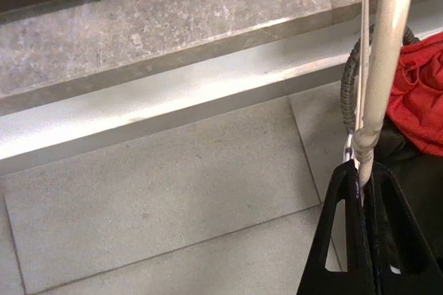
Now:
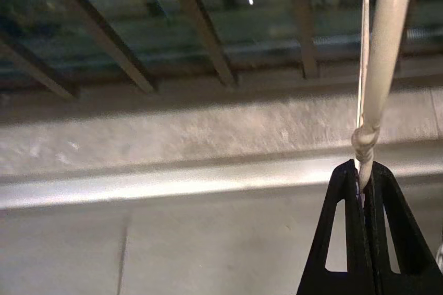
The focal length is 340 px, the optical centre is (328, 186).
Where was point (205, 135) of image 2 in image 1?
[24, 57]
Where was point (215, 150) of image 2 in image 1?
[46, 76]
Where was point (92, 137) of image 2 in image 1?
out of view
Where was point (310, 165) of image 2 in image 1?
[197, 77]
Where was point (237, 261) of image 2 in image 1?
[151, 206]
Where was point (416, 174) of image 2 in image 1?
[328, 66]
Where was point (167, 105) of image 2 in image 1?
out of view
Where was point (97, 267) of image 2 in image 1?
out of view
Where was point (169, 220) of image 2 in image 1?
[56, 178]
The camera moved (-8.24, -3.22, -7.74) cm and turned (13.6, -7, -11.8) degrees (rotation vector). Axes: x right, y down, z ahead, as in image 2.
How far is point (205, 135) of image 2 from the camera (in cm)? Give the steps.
Same point in image 1: (24, 57)
Lens distortion: small
With the camera's turn undone = (24, 57) rotated by (-13.6, 7, 11.8) degrees = (128, 104)
Parallax in x = 128 − 205 = -77 px
Pixels from centre = 128 − 328 = -200 px
Depth = (focal length × move right − pixels from centre × move ahead) / parallax = (340 × (-8.24) − (-200) × (-7.74)) / (-77) = (-2801.6 − 1548) / (-77) = -4349.6 / (-77) = 56.5 cm
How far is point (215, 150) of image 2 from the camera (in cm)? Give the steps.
Same point in image 1: (46, 76)
Lens distortion: small
With the camera's turn undone = (46, 76) rotated by (-13.6, 7, 11.8) degrees = (140, 122)
Parallax in x = 140 − 215 = -75 px
Pixels from centre = 140 − 328 = -188 px
Depth = (focal length × move right − pixels from centre × move ahead) / parallax = (340 × (-8.24) − (-188) × (-7.74)) / (-75) = (-2801.6 − 1455.12) / (-75) = -4256.72 / (-75) = 56.8 cm
